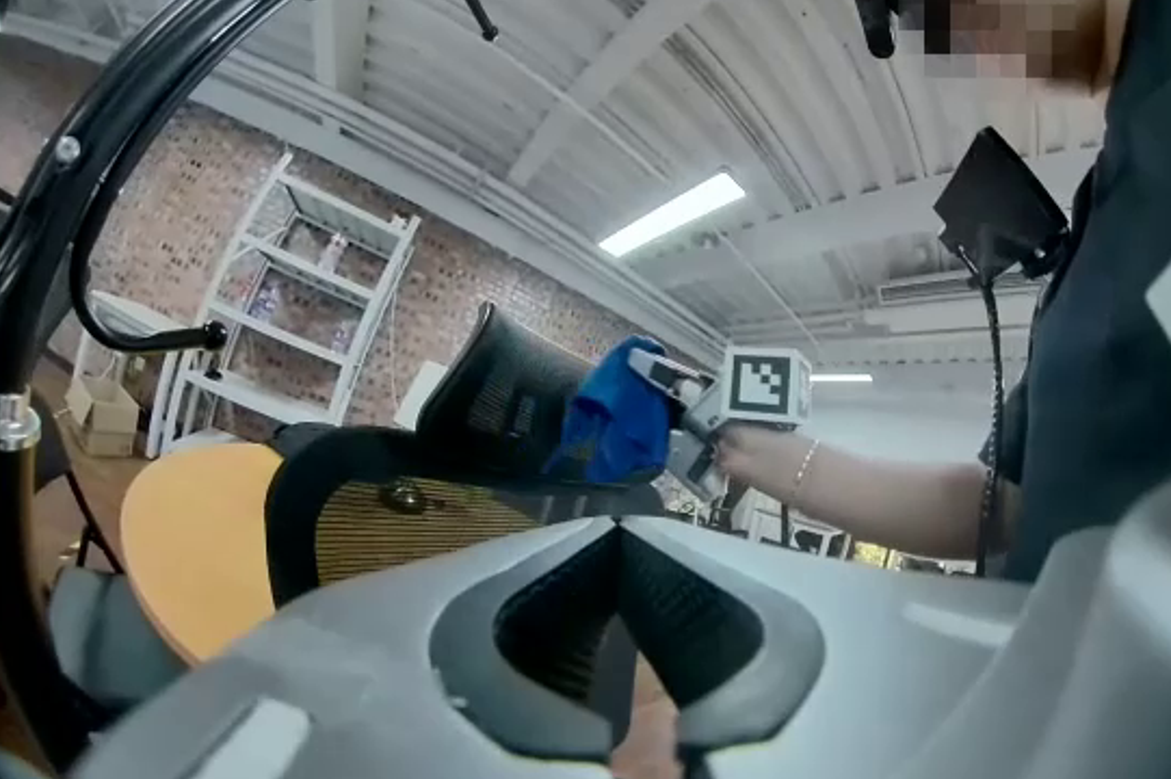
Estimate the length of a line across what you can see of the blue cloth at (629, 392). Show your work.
Physical size ≈ 18.2 cm
Opposite edges: (600, 483), (648, 337)
Apparent size = √((648 − 600)² + (483 − 337)²) = 154 px
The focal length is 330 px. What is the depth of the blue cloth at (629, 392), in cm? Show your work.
Depth = focal length × physical size / apparent size = 330 × 18.2 / 154 = 39.0 cm
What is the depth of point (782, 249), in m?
2.188
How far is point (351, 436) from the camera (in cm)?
20.1
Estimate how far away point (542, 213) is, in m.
2.537
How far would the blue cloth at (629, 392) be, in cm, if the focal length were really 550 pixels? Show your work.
Depth = focal length × physical size / apparent size = 550 × 18.2 / 154 = 65.0 cm
